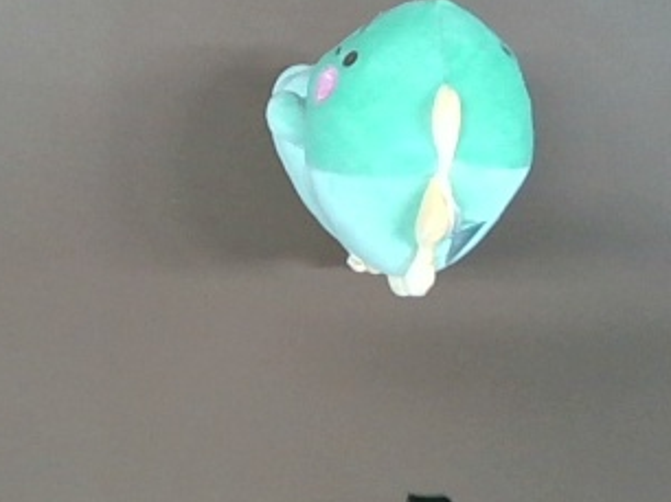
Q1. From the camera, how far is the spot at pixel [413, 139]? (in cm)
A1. 36.0 centimeters

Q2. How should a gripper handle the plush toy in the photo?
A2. It should grasp the main body gently and avoid pulling on the attached pieces.

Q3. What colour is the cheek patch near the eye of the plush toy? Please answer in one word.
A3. Pink

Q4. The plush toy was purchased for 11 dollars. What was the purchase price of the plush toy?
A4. The plush toy was purchased for 11 dollars.

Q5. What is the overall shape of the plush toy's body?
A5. The body of the plush toy has a plump, rounded shape.

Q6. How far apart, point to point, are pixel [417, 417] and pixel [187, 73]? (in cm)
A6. 27.2 centimeters

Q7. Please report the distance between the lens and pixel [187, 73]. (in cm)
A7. 51.2 centimeters

